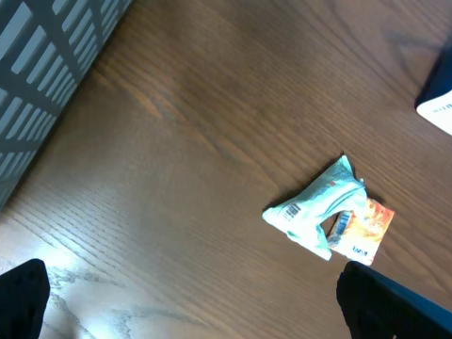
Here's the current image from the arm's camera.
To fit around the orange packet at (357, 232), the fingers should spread 0.05 m.
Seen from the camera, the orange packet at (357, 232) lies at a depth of 0.36 m.
